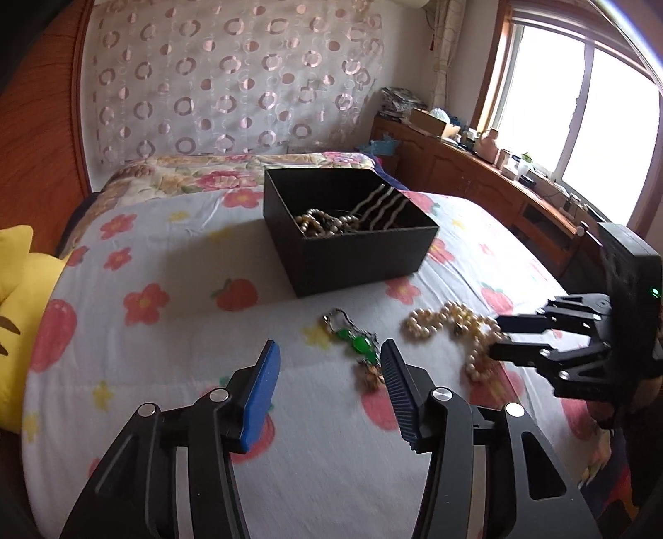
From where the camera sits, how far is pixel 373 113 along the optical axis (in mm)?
1886

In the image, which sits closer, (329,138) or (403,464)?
(403,464)

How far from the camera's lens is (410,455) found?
12.2 cm

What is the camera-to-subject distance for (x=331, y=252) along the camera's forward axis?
0.576 feet

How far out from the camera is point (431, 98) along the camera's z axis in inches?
63.75

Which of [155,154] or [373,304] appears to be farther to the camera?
[155,154]

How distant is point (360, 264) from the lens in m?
0.198

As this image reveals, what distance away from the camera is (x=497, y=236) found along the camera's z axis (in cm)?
37.0

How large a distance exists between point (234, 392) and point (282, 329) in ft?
0.317

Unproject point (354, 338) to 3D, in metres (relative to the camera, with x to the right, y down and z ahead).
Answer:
(0.017, 0.040, 0.177)

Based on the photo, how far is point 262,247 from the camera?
9.25 inches

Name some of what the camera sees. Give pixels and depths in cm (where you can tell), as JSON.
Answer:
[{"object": "yellow plush toy", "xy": [17, 315]}, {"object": "flowered quilt", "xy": [216, 174], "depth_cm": 96.5}, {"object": "wooden counter", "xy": [497, 191], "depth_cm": 114.0}, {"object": "green-stone bracelet", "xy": [356, 344]}, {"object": "black open box", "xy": [352, 232]}]

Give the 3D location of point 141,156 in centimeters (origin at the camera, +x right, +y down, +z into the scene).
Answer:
(-144.7, -95.6, 136.8)

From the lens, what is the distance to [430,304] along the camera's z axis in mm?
218

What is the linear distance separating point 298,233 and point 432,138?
1772mm

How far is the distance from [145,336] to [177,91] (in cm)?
196.9

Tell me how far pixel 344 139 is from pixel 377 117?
0.381 metres

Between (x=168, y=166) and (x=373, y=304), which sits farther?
(x=168, y=166)
